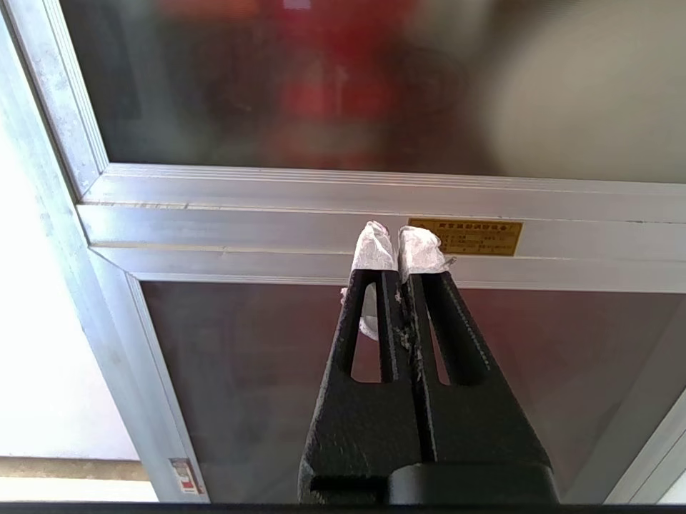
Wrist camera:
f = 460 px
Judging from the image, how far is the surface at (400, 133) from the surface at (617, 150), in cm? Answer: 16.2 centimeters
I want to know how far the surface at (429, 45) is from the camera. Measure in cm. Answer: 29.8 centimeters
Could you work out the distance between the surface at (63, 102) and the surface at (244, 180), in cm? Answer: 13.3 centimeters
What is the depth value of the surface at (244, 180), in cm? Answer: 35.3 centimeters
Depth check: which is nearer the camera, the surface at (617, 150) or the surface at (269, 315)? Answer: the surface at (617, 150)
Could you estimate how far the surface at (400, 133) is from the camera, in cm? Answer: 33.3 centimeters
Any idea how far the surface at (671, 369) is from the surface at (269, 315), in cm? Answer: 42.1 centimeters
the depth at the surface at (671, 369), in cm? Answer: 46.7 centimeters
